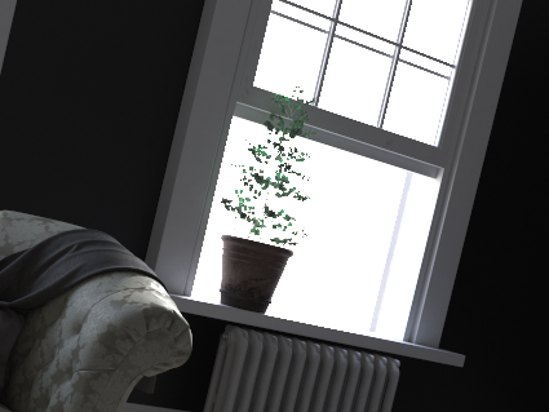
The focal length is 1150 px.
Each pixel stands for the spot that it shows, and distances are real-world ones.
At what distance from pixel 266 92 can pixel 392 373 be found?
1.61m

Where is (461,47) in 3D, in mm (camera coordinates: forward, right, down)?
(6406, 1033, -870)

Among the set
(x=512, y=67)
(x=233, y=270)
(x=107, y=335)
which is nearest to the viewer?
(x=107, y=335)

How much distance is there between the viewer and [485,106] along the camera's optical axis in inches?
255

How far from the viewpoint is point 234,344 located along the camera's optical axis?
5.57 metres

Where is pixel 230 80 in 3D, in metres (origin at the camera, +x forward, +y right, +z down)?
(5.65, -0.21, -0.60)

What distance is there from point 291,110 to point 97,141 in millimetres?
1020

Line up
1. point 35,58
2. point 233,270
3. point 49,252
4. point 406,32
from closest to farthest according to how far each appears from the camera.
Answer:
point 49,252 < point 35,58 < point 233,270 < point 406,32

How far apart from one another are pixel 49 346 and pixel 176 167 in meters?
1.66

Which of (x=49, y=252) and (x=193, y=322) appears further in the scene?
(x=193, y=322)

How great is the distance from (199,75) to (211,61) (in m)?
0.09

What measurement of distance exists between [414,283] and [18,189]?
230cm

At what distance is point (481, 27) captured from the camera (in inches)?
254

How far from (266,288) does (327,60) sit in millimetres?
1239

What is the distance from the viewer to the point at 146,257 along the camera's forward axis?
5627mm

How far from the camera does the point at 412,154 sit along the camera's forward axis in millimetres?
6289

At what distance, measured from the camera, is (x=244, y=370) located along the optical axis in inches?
222

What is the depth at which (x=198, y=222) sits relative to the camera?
5.62m

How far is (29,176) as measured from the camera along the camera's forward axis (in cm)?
532

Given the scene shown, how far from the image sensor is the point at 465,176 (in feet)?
21.2

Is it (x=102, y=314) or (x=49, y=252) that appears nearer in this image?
(x=102, y=314)

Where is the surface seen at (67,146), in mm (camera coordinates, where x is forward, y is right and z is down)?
(5400, -962, -273)

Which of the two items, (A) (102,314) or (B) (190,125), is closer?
(A) (102,314)
